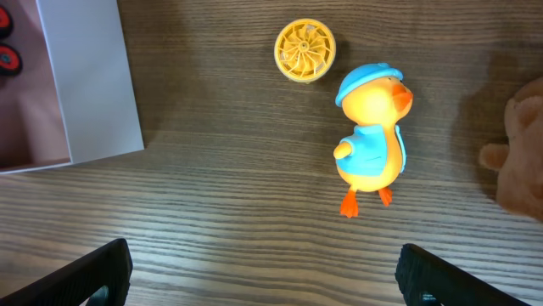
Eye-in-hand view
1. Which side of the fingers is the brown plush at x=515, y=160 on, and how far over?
189 millimetres to the right
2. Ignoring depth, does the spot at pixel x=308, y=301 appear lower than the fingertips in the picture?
yes
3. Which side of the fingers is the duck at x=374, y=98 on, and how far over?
78 millimetres to the right
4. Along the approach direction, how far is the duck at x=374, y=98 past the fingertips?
about 132 millimetres
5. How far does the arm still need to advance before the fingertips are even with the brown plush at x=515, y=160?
about 118 millimetres
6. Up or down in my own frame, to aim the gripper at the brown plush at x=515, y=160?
down
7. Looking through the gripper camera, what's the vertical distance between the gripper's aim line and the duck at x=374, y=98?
23 millimetres up
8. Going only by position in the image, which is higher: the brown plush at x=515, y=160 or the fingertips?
the brown plush at x=515, y=160
